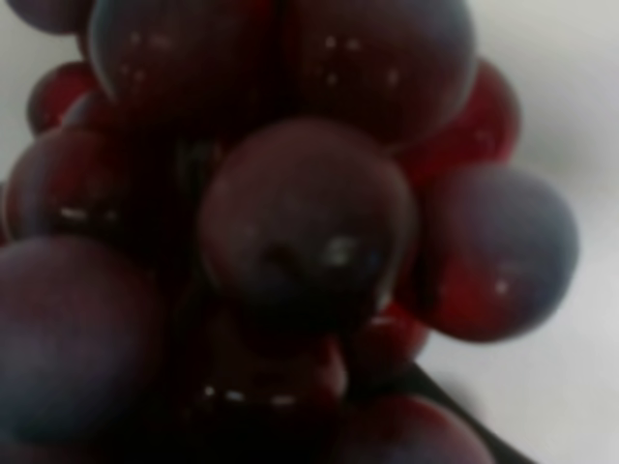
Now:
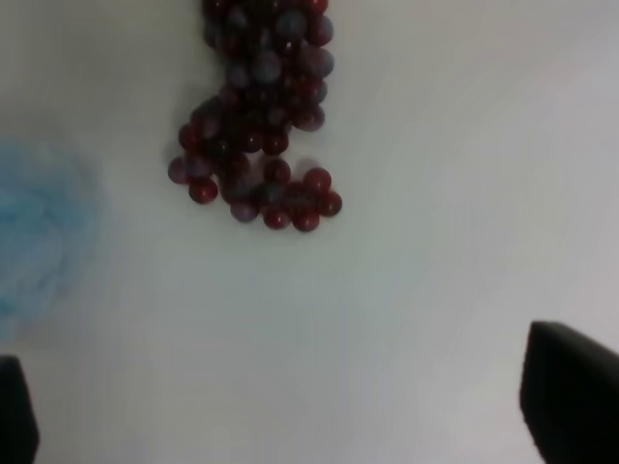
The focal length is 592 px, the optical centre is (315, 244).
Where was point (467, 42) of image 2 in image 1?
out of view
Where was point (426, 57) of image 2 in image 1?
out of view
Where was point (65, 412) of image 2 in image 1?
out of view
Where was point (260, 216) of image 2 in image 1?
out of view
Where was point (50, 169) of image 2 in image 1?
out of view
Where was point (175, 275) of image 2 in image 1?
out of view
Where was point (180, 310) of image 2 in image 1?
out of view
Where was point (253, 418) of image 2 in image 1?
out of view
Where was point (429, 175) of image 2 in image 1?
out of view
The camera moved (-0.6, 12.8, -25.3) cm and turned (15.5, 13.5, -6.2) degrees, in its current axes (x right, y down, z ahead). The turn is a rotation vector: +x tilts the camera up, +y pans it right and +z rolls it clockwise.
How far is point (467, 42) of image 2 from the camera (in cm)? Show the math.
Same point in image 1: out of view, so can't triangulate
Depth ≈ 38.6 cm
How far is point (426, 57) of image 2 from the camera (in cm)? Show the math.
Same point in image 1: out of view, so can't triangulate
Depth ≈ 38.7 cm
